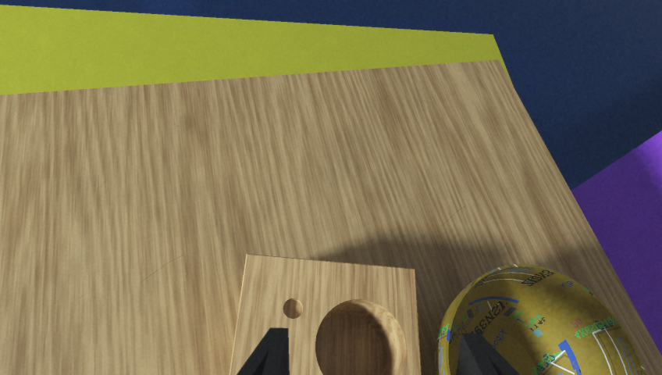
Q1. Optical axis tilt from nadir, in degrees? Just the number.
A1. 29

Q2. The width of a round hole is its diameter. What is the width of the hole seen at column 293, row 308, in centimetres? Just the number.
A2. 0.8

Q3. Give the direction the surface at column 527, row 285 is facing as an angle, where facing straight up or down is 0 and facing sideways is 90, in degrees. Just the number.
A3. 72

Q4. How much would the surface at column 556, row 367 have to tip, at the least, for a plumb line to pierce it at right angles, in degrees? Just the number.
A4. 48

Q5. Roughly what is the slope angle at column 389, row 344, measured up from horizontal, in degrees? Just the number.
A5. 90

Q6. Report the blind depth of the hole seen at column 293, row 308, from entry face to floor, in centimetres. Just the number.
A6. 0.3

